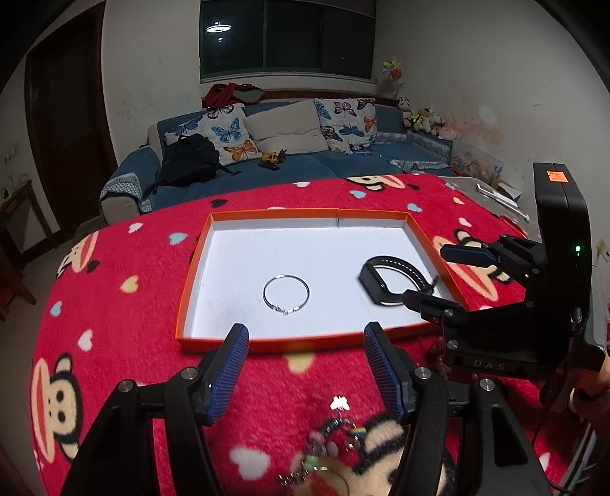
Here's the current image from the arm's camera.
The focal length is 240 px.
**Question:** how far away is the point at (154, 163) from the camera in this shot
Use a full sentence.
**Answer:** In this image, the depth of the point at (154, 163) is roughly 4.0ft.

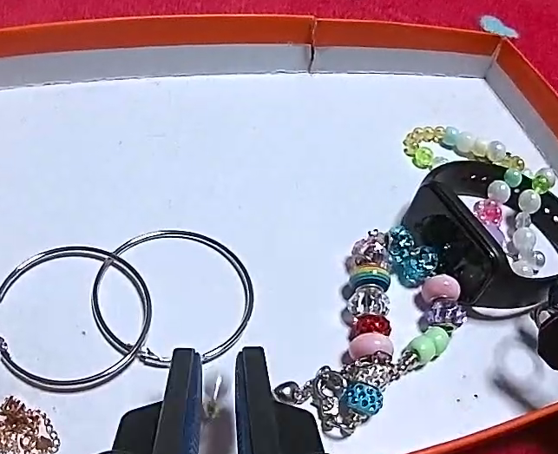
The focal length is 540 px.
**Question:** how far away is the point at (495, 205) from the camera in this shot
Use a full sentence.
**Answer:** In this image, the depth of the point at (495, 205) is roughly 0.7ft.

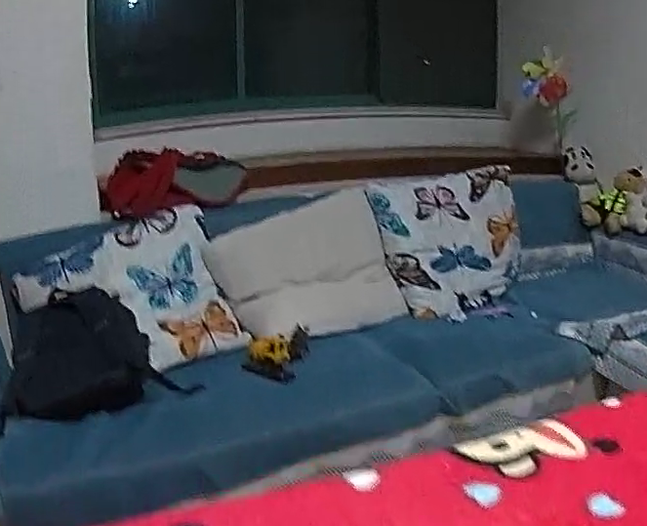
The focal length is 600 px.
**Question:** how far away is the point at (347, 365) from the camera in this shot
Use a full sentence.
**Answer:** In this image, the depth of the point at (347, 365) is roughly 5.2ft.

